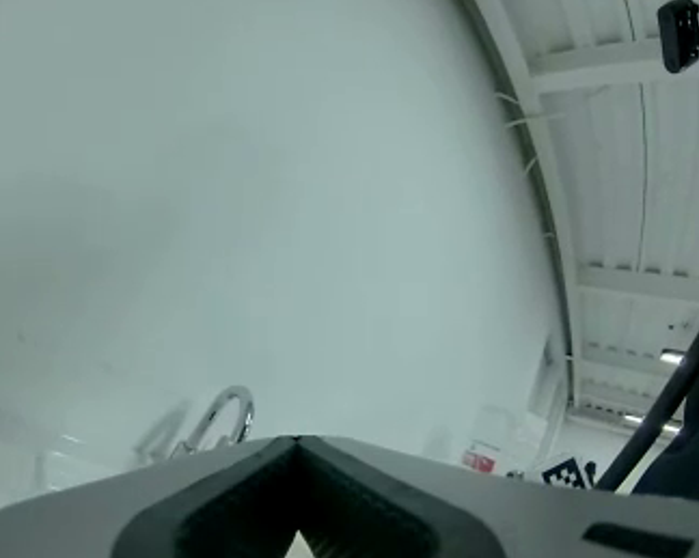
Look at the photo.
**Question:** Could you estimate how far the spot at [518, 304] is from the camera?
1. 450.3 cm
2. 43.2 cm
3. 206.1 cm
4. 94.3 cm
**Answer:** 3

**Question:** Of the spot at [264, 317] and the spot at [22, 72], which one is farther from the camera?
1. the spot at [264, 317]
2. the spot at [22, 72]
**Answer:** 1

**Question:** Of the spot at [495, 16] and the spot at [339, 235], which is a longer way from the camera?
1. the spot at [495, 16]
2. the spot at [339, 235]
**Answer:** 1

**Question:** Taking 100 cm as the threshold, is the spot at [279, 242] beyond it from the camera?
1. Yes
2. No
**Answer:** 2

